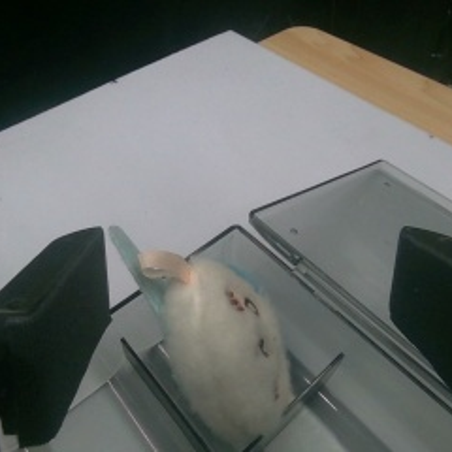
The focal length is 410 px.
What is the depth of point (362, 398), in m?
0.159
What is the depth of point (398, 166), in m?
0.262
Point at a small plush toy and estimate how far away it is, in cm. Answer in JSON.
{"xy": [225, 347], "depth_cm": 12.4}
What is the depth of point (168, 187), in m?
0.251
